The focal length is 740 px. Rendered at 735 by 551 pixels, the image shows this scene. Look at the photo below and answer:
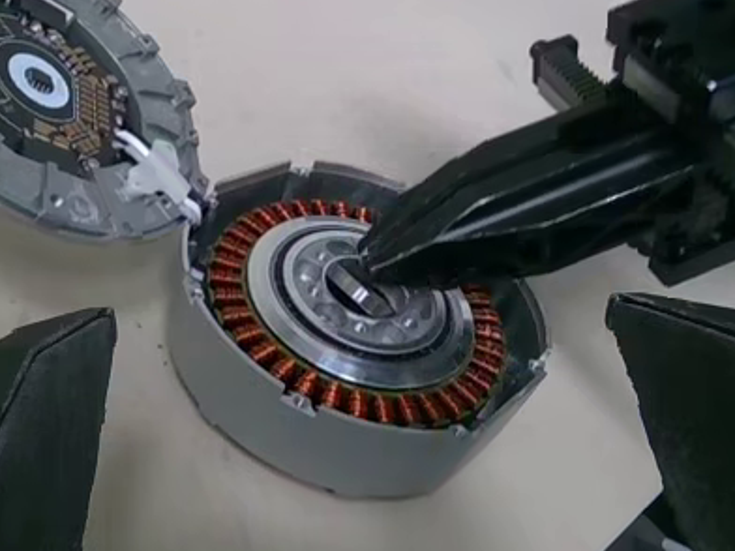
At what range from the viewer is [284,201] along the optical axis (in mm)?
190

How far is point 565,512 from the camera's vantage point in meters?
0.189

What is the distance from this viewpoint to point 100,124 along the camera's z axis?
6.14 inches

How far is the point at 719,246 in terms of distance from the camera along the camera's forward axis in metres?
0.180

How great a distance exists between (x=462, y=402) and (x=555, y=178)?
50 millimetres

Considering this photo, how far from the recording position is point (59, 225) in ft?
0.428

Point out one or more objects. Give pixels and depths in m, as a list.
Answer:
- motor housing (359, 342): 0.159 m

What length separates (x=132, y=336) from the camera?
0.171 meters

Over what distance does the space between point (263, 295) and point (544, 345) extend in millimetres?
65

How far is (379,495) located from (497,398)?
0.111 feet

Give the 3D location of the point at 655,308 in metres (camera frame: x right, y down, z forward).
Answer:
(0.037, 0.004, 0.101)

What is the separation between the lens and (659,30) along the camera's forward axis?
0.163m

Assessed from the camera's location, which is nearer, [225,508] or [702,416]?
[702,416]

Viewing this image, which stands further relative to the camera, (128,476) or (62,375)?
(128,476)

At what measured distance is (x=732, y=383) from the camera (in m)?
0.083

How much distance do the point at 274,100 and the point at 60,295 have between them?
0.129 m

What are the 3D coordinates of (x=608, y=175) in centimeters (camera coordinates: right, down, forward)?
(4.9, -2.1, 15.9)
